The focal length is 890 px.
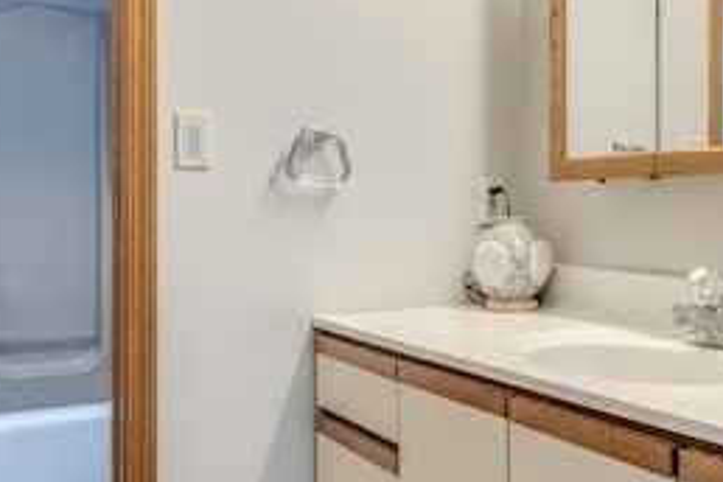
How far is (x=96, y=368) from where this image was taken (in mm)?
3746

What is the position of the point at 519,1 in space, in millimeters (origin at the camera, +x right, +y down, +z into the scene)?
(405, -609, 2203)

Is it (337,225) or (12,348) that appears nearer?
(337,225)

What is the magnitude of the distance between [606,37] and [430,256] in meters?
0.65

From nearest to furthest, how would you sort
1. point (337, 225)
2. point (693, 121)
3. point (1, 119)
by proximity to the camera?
point (693, 121) < point (337, 225) < point (1, 119)

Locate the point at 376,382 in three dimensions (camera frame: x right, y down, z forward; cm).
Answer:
(4, 27, 172)

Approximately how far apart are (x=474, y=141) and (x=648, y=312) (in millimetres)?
624

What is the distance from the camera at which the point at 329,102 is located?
1989mm

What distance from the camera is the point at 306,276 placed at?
1978 mm

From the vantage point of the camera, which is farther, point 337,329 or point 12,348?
point 12,348

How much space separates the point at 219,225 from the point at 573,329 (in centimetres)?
76

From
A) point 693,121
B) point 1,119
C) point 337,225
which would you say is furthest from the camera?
point 1,119

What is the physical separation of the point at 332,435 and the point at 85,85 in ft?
7.76

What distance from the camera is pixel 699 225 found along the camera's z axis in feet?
5.60

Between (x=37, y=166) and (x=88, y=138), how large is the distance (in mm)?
224

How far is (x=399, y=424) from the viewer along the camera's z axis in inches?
64.9

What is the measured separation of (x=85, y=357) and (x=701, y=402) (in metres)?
3.10

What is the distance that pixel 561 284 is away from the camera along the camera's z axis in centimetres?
207

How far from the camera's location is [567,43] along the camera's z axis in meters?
1.99

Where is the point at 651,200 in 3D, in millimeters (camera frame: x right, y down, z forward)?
(616, -87, 1824)

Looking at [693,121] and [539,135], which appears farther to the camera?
[539,135]

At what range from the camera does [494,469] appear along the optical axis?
137 cm

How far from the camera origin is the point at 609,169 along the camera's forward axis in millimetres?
1851
